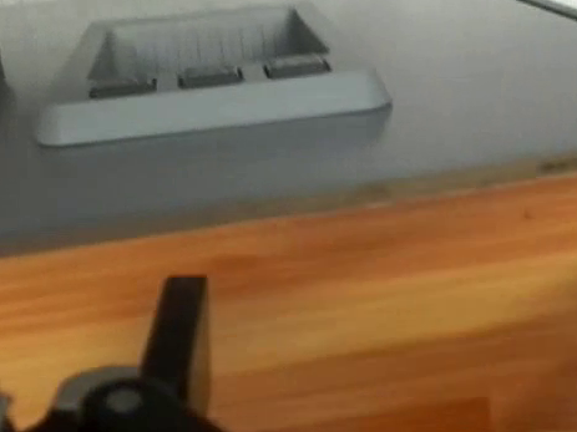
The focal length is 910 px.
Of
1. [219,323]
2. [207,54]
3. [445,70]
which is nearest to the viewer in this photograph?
[219,323]

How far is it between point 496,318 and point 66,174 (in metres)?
0.121

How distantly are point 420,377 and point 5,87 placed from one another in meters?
0.249

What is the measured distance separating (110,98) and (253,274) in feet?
0.403

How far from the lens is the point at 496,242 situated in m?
0.183

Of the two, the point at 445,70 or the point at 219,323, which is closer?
the point at 219,323

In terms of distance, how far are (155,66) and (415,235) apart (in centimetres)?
26.3

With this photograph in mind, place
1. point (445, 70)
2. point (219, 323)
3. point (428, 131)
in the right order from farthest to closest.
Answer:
point (445, 70), point (428, 131), point (219, 323)

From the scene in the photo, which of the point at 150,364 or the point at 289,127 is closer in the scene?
the point at 150,364

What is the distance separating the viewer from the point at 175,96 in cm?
28.0

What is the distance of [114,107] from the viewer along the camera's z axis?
0.278 meters

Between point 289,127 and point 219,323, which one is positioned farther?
point 289,127

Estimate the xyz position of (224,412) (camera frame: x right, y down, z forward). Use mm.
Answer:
(-13, 41, 190)

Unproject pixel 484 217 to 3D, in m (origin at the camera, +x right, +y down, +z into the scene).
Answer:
(0.039, 0.000, 0.181)

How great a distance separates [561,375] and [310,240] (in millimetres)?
63

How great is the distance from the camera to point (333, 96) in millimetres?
282

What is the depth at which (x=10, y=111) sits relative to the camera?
331mm

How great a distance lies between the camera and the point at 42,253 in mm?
174

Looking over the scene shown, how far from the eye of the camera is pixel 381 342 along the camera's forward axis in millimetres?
188

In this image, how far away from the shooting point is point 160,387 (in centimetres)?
11.9

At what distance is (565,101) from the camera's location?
26.3cm

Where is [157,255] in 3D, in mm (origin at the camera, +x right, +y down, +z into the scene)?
(-25, 8, 177)

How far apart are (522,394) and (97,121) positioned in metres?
0.150
